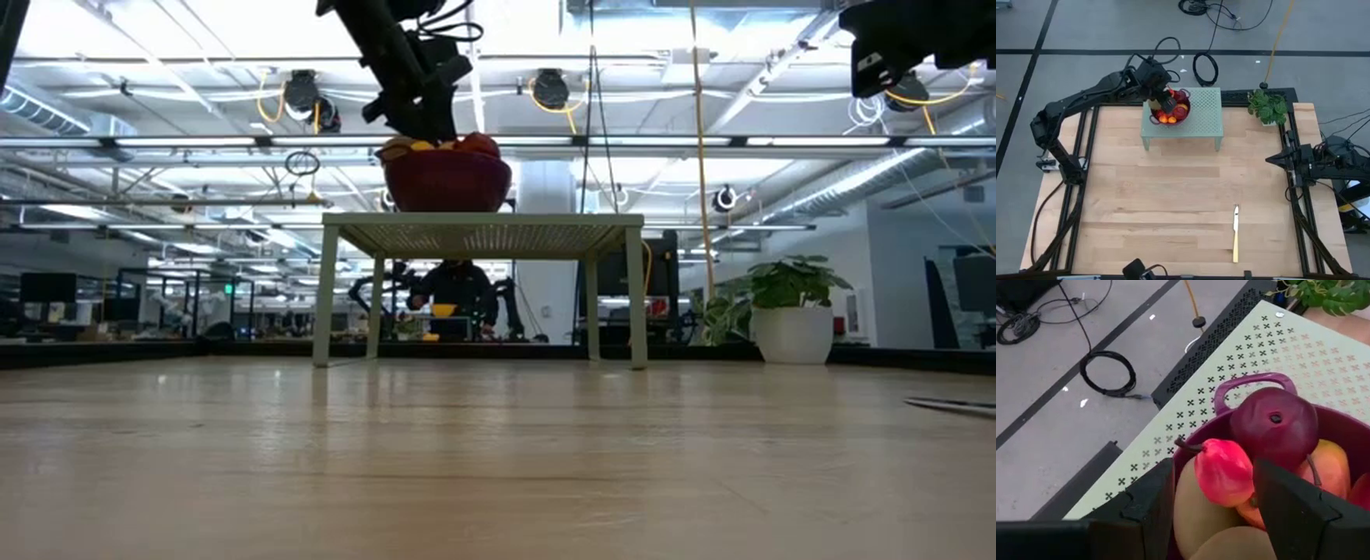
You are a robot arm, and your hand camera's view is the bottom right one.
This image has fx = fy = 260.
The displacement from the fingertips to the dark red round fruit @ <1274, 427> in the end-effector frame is 29 millimetres right, 13 millimetres up and 13 millimetres forward.
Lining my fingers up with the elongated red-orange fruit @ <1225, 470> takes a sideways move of 5 millimetres right.
